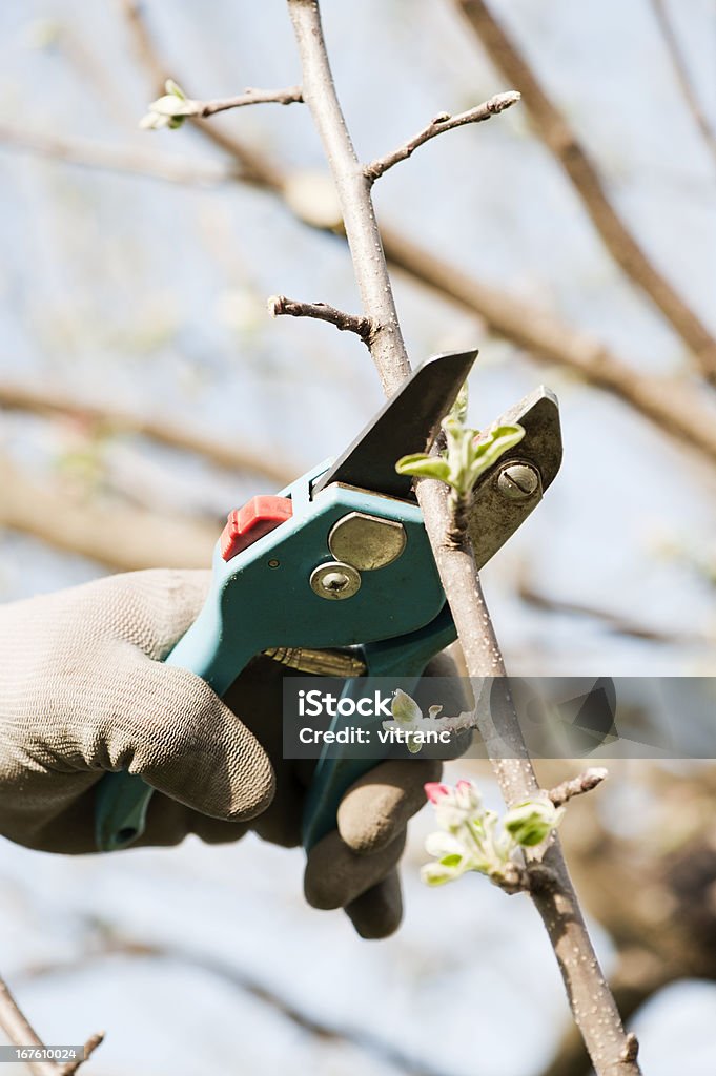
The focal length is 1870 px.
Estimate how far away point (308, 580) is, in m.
0.584
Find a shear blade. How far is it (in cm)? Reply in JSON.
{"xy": [532, 452], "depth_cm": 55.2}
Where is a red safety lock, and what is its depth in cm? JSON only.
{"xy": [253, 523], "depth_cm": 57.8}
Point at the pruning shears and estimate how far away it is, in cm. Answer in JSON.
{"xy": [346, 571], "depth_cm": 58.1}
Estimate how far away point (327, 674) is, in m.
0.646
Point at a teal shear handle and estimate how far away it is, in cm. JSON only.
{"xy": [285, 620], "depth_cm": 60.3}
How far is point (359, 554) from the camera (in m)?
0.572
